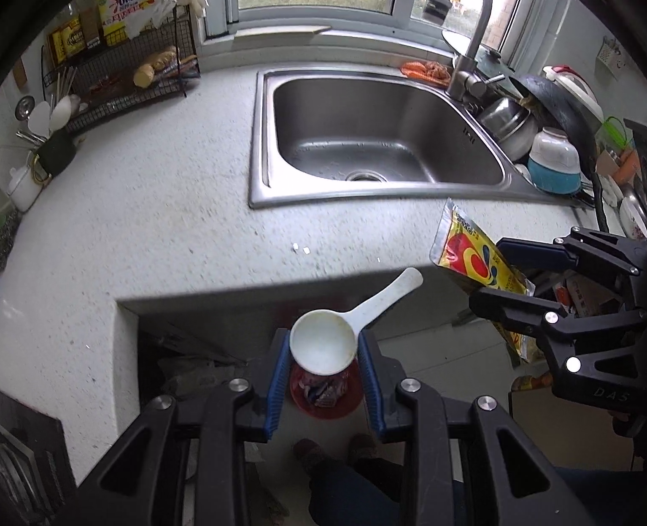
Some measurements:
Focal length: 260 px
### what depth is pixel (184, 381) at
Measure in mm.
521 mm

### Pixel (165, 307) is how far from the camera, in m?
0.213 m

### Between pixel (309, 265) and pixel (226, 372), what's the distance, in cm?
60.4 cm

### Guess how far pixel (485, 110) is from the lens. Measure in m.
0.414 m

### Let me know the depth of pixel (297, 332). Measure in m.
0.116 m

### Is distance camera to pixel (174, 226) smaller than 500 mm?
yes

